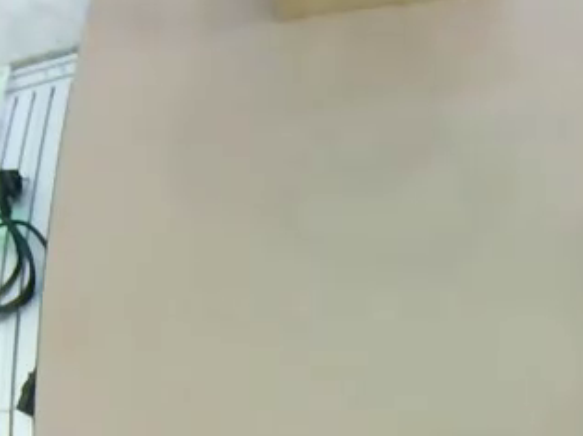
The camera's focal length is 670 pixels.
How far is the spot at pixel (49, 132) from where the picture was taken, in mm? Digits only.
860
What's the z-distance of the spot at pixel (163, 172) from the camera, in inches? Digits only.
24.0
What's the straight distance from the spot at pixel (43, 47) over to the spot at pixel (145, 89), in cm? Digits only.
148.8
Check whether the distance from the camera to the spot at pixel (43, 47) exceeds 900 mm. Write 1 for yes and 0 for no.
1
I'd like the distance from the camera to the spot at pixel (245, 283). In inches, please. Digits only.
21.0
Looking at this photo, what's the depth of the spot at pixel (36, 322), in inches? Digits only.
27.8
